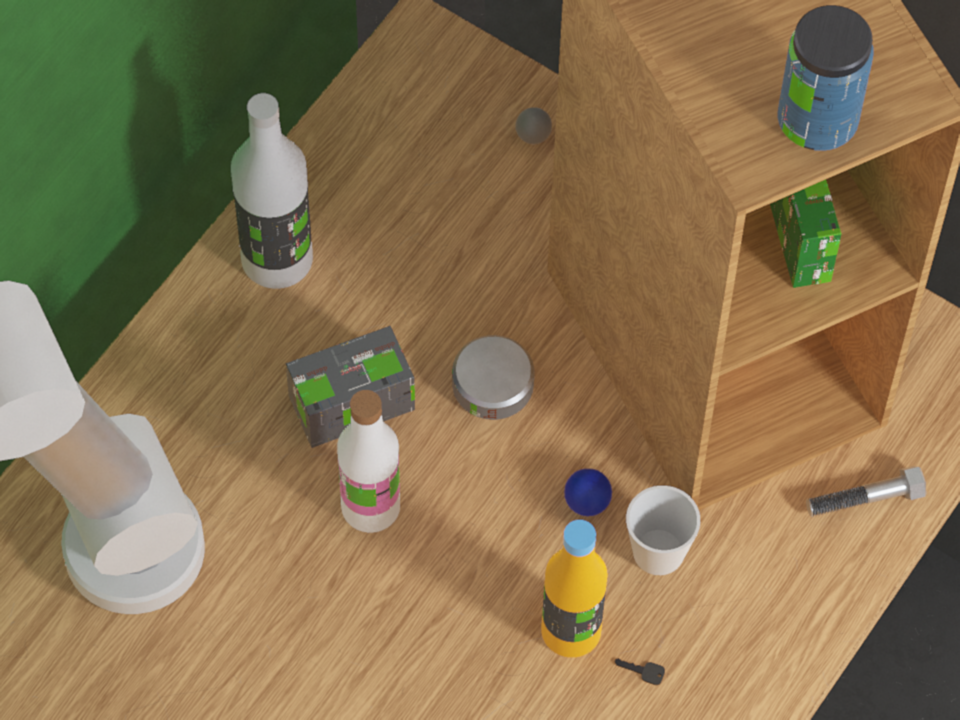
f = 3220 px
(1) Which object lies further away from the lens, the jar near (825, 78) or the spot at (451, 26)?
Solution: the spot at (451, 26)
(2) how far is the jar near (825, 78) from the ball near (588, 492) in real life
No need to be exact.
Solution: 2 feet
(3) How far does the ball near (588, 492) lie from the point of view of this shot? No need to be exact.
Solution: 11 feet
(4) What is the depth value of the spot at (551, 615)? No need to be exact.
Solution: 10 feet
(5) how far is the spot at (793, 436) from the spot at (551, 615) in real life
No need to be exact.
Solution: 1 foot
(6) How far are the key near (645, 671) and the spot at (68, 455) from each other? No need to be exact.
Solution: 2 feet
(7) In this picture, how far from the camera is the key near (645, 671)? No need to be exact.
Solution: 10 feet
